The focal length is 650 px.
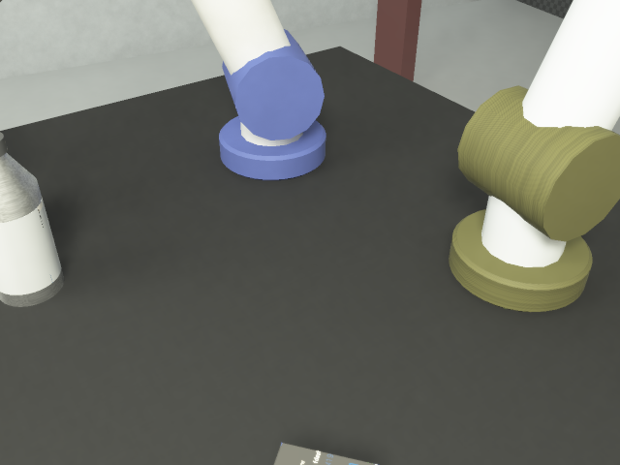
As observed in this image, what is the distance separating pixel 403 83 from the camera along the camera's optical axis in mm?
1058

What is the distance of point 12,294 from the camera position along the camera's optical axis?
61.3cm

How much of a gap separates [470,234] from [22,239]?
427 mm

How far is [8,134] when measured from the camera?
0.907 metres

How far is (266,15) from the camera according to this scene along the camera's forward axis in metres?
0.727

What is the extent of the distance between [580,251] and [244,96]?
396 millimetres

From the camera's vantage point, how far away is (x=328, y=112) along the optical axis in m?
0.969

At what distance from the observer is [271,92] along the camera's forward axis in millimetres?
750

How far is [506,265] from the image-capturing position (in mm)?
622

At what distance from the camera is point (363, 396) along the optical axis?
53.7 cm

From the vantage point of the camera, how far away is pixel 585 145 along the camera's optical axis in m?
0.525

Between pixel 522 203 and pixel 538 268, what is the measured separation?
86 millimetres

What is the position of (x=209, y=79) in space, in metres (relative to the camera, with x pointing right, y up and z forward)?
(-0.163, 0.249, 1.065)

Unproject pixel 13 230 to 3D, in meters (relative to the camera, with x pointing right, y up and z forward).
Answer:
(-0.261, 0.002, 0.573)

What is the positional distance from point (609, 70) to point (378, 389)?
32.0 centimetres

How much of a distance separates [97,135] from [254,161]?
0.259m

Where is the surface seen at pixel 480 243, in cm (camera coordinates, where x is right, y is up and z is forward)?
(17.0, -1.1, 65.1)
